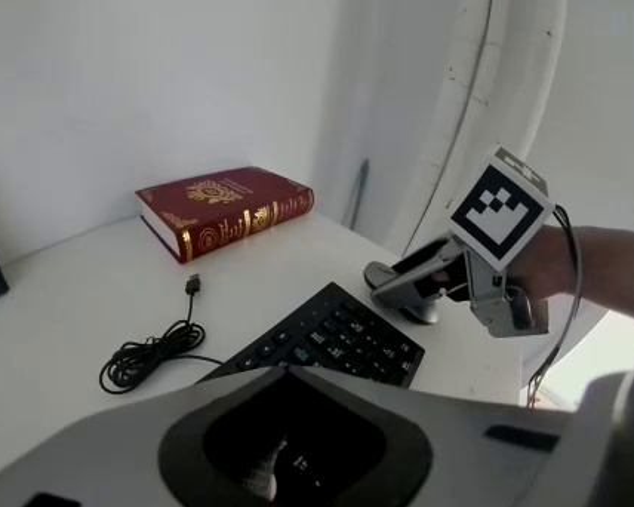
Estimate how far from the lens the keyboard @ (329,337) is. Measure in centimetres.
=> 20.4 centimetres
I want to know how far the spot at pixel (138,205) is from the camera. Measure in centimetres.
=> 30.9 centimetres
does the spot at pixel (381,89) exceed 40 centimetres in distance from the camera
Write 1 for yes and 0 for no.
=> 1
